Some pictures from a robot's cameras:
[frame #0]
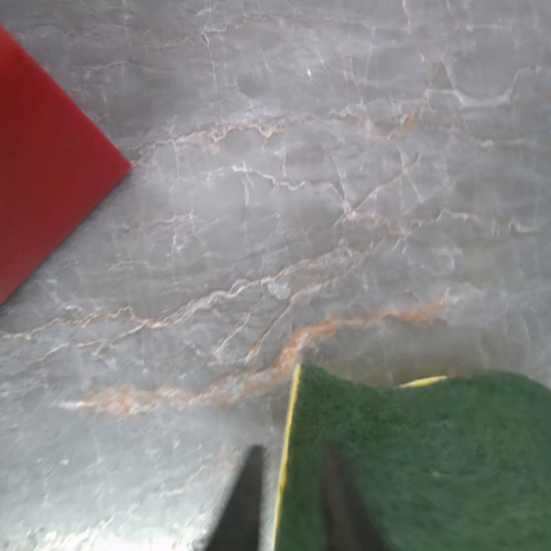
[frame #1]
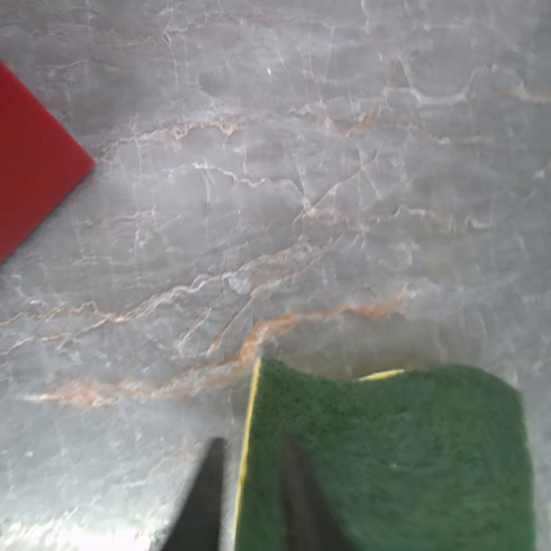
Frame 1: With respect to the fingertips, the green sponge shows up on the right side of the frame.
